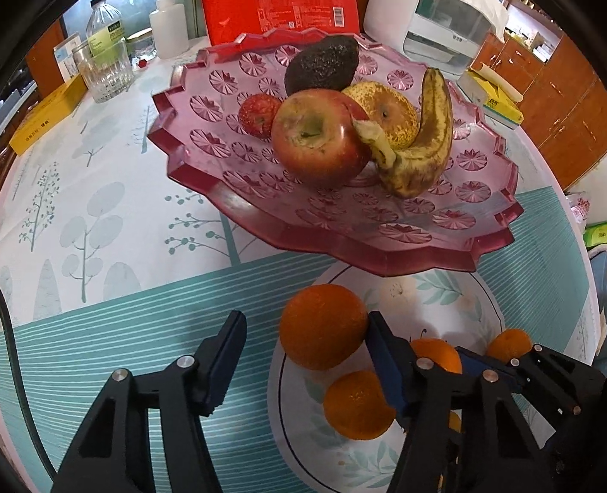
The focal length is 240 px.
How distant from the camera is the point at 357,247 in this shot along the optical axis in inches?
3.12

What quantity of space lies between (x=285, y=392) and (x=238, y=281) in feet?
0.236

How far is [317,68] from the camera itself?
149mm

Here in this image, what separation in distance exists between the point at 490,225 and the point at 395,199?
0.227 feet

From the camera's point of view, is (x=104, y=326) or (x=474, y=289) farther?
(x=474, y=289)

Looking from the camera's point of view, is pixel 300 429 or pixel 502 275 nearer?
pixel 300 429

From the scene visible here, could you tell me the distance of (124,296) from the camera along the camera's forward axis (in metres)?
0.125

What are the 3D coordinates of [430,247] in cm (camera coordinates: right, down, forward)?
(5.1, 0.0, 8.6)

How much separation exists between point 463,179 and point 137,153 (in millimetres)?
284

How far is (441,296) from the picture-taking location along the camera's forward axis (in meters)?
0.151

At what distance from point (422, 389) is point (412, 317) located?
8.8 cm

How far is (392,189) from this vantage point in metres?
0.134

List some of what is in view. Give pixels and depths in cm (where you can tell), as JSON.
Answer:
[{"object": "pink glass fruit bowl", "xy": [381, 260]}, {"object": "orange", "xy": [323, 326], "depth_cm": 9.7}, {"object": "banana", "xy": [424, 148], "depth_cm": 13.8}, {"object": "yellow box", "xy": [44, 117]}, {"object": "red packet", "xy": [280, 12]}, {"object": "apple", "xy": [317, 138], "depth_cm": 12.1}]

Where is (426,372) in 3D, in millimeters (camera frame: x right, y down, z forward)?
(43, 43, 66)

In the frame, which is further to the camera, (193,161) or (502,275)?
(502,275)

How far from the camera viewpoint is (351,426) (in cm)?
8.9

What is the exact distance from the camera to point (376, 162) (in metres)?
0.123

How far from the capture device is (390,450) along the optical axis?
0.343 ft
